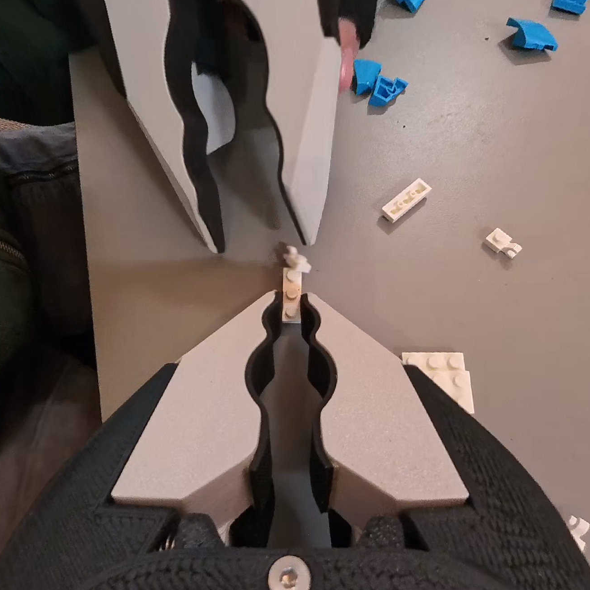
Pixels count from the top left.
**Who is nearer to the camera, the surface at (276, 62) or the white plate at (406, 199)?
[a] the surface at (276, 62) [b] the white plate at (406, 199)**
[a] the surface at (276, 62)

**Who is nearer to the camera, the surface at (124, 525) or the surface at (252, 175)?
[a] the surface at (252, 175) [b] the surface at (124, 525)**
[b] the surface at (124, 525)

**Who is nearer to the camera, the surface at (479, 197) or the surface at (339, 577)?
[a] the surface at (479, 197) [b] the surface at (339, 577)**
[b] the surface at (339, 577)

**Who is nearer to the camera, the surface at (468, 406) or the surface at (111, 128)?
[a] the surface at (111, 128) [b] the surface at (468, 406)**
[b] the surface at (468, 406)

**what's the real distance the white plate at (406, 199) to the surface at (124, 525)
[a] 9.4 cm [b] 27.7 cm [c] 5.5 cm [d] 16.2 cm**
[d] 16.2 cm

